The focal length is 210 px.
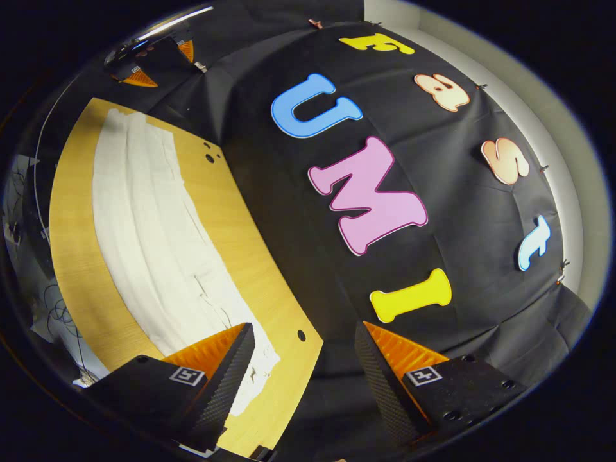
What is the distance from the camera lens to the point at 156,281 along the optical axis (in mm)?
304

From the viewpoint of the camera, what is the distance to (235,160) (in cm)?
90.4

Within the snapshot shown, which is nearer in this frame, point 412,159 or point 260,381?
point 260,381

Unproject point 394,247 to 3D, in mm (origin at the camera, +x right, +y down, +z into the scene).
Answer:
(291, 61, 648)

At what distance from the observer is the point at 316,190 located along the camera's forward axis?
0.746 metres

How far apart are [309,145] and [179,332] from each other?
79.3 centimetres

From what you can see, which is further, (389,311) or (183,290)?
(389,311)

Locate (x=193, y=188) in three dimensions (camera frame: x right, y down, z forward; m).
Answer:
(-0.381, -0.162, 0.597)

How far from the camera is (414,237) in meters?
0.622

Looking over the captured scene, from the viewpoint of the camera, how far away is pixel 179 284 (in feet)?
1.169

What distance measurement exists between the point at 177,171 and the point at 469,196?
0.995 m

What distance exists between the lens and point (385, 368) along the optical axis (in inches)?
2.90

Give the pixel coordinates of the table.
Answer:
[73,251]

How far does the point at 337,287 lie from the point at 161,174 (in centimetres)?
74.8

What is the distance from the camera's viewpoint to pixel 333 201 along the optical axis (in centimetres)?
72.2

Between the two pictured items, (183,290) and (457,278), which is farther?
(457,278)

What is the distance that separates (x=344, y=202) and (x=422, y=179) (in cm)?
29.7

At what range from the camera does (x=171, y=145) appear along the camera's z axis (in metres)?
0.575

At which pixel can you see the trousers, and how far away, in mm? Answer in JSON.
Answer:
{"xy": [151, 237], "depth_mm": 343}
